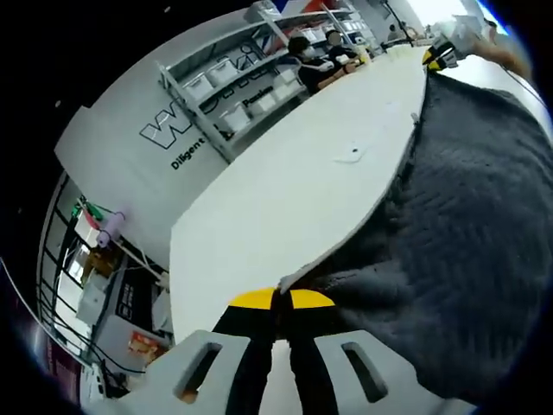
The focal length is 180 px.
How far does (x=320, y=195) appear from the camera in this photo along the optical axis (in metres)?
0.275

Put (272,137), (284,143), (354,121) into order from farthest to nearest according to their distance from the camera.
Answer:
(272,137) → (284,143) → (354,121)

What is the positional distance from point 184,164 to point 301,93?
1.988m

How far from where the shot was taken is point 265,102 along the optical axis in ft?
6.303

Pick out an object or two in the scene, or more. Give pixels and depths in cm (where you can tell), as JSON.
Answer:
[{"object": "dark grey terry towel", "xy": [466, 226]}, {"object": "white table", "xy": [284, 199], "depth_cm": 32.7}]

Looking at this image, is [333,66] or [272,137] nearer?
[272,137]

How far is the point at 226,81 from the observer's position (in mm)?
1514

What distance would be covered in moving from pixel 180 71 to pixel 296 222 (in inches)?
91.80

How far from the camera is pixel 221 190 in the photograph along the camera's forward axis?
59.0 centimetres

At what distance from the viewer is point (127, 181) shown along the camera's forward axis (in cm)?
167.6

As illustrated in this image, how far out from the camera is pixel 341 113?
1.501 ft

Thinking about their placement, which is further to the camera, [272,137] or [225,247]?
[272,137]

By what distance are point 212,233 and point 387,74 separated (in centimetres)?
87.9

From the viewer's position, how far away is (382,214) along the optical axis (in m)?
0.181

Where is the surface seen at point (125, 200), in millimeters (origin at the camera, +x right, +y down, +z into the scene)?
(-1915, -92, 1679)

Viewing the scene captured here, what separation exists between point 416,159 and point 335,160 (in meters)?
0.151

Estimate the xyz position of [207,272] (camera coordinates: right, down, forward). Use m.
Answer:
(-0.136, 0.123, 0.313)

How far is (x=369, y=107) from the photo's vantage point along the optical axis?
1.273 ft
